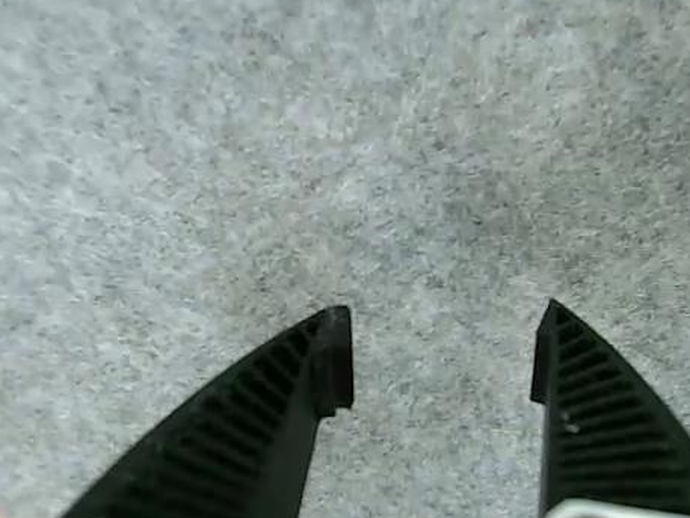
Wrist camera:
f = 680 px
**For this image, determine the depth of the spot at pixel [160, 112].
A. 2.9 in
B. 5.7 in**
B

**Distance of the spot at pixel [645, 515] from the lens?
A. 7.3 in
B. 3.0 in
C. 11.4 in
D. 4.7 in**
B

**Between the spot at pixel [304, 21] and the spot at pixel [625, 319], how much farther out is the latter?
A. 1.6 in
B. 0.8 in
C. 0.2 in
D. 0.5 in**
A

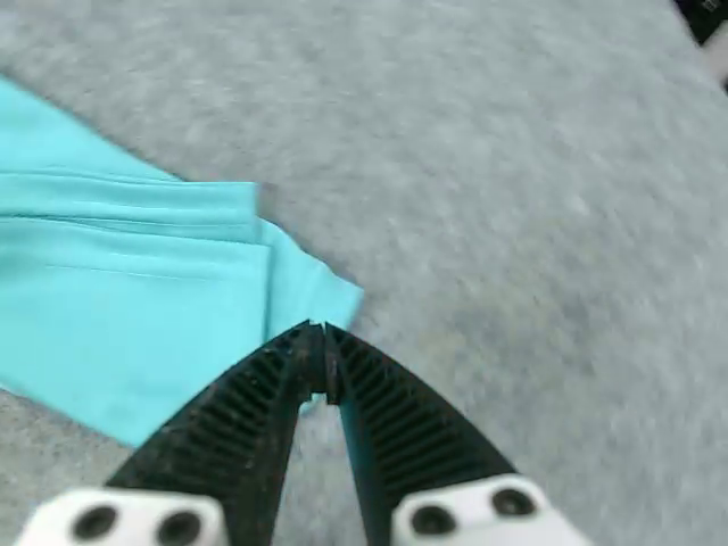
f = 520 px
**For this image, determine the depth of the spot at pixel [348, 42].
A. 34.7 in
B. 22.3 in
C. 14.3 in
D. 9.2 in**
D

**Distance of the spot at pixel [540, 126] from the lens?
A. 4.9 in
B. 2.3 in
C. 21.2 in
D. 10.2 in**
D

